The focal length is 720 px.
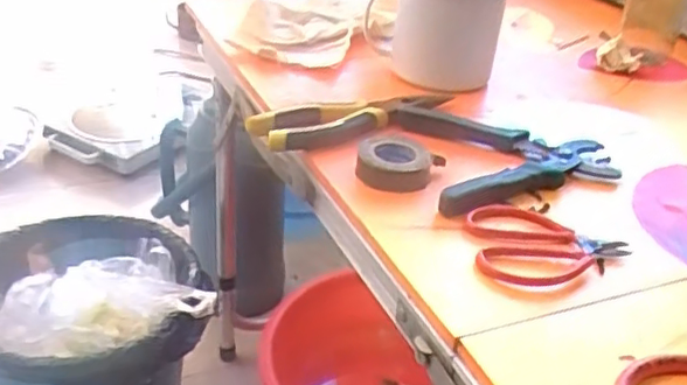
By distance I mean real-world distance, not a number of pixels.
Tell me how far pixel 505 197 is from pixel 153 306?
1.596ft

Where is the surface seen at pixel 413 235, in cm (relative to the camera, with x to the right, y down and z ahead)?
(4.6, 2.8, 47.3)

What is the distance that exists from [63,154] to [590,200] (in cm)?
129.5

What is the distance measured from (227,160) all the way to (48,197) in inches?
30.81

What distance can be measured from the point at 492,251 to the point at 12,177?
1281 mm

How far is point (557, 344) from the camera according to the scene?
0.39m

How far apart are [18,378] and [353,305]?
47.0cm

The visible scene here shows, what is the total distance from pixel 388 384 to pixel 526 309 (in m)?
0.67

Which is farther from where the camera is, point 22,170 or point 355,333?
point 22,170

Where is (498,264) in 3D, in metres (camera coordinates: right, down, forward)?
(0.095, 0.044, 0.442)

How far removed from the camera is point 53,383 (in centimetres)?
77.9

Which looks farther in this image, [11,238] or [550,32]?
[11,238]

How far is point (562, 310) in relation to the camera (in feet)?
1.36

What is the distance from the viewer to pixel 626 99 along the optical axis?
27.11 inches

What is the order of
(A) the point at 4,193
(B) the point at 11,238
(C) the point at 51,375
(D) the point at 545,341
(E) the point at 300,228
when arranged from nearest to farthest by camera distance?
(D) the point at 545,341 → (C) the point at 51,375 → (B) the point at 11,238 → (E) the point at 300,228 → (A) the point at 4,193

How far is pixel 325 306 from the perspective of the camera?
1066 millimetres

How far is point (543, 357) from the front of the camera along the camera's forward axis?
37.8 centimetres

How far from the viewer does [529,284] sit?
1.416 ft

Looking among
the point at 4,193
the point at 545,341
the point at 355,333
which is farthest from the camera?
the point at 4,193

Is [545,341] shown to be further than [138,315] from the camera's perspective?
No

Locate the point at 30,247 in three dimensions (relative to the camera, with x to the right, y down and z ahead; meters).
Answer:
(-0.406, 0.072, 0.939)

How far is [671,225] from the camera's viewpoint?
0.50 meters

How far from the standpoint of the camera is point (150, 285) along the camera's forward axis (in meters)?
0.83
